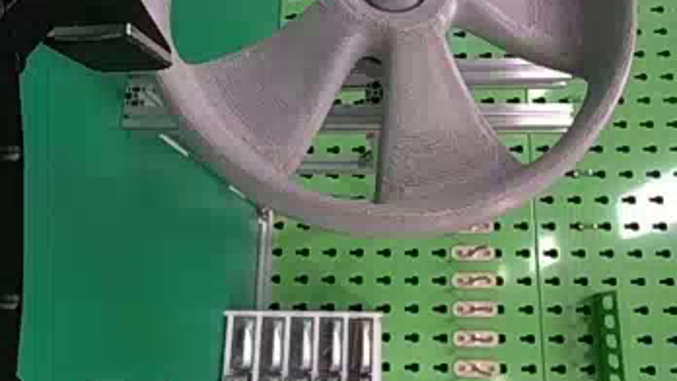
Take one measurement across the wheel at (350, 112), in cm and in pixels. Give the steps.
Actual size ~ 23.0 cm
Edge pixels: (176, 112), (611, 112)
Size in pixels = 611 - 176 = 435 px
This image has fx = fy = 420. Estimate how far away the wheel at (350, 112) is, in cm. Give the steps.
Distance = focal length * actual size / size in pixels = 420 * 23.0 / 435 = 22.2 cm
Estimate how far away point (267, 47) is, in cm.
24.3
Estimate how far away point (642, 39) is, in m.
0.825
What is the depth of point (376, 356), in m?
0.584
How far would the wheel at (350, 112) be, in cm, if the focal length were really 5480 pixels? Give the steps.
Distance = focal length * actual size / size in pixels = 5480 * 23.0 / 435 = 289.7 cm
